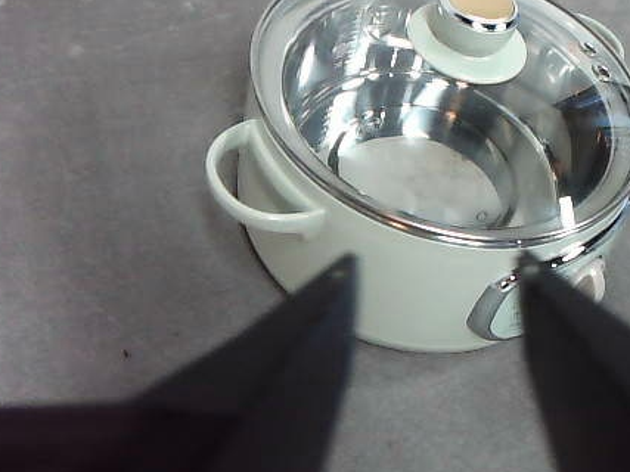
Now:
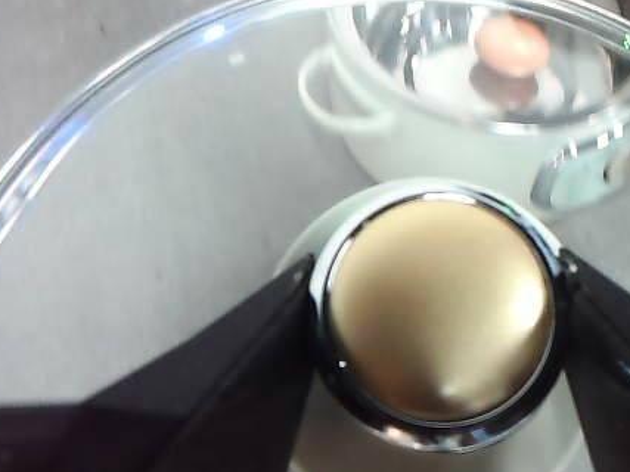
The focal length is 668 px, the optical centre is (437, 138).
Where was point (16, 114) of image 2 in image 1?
out of view
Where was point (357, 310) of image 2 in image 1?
moved
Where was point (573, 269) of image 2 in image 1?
on the gripper
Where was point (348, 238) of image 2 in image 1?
moved
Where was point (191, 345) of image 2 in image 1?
on the gripper
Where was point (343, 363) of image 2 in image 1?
moved
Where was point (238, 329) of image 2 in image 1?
on the gripper
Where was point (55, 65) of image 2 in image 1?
out of view
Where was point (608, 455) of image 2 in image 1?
on the gripper
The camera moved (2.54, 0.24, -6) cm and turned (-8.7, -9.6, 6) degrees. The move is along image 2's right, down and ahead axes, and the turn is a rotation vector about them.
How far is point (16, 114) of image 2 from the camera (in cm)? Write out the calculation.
Match in image 1: out of view, so can't triangulate
Depth by eye ≈ 53.5 cm
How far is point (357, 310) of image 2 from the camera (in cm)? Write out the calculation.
Match in image 1: it moved, so can't triangulate
Depth by eye ≈ 10.7 cm
